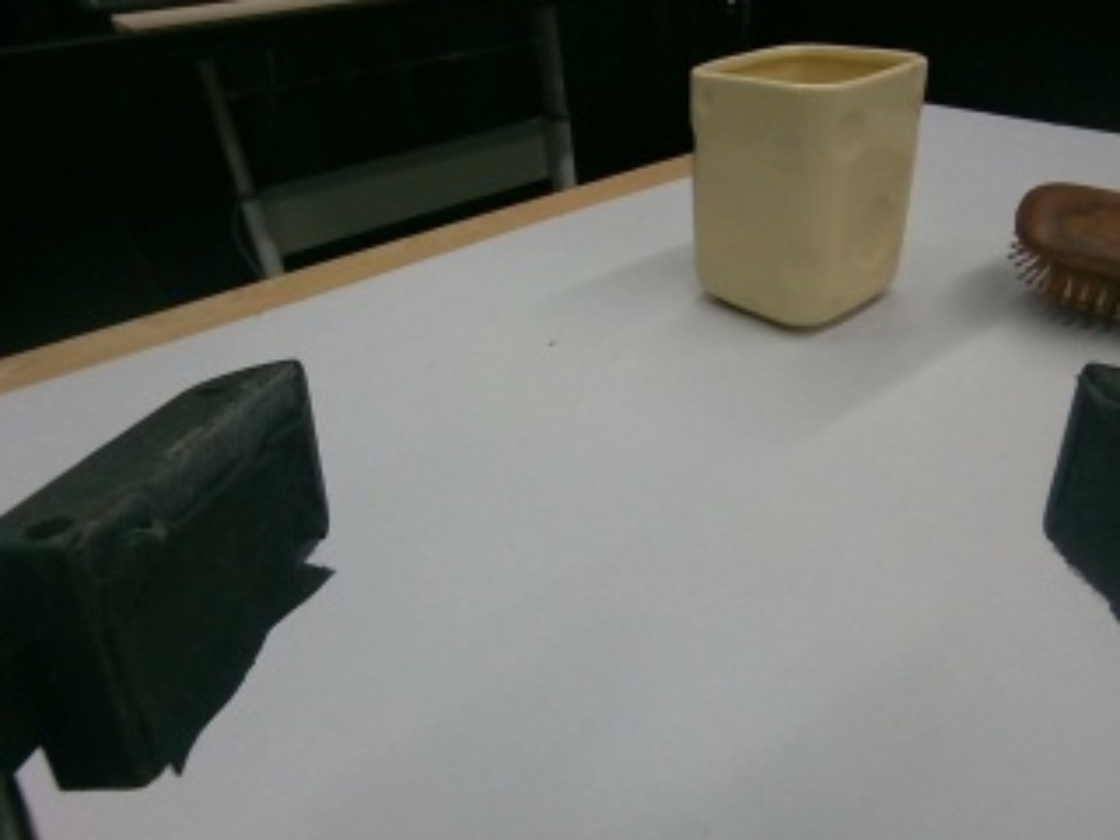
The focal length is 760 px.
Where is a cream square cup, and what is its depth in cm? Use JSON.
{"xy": [806, 110], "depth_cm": 29.6}
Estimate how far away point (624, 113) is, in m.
2.404
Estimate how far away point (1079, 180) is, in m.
0.509
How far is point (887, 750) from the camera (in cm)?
18.4
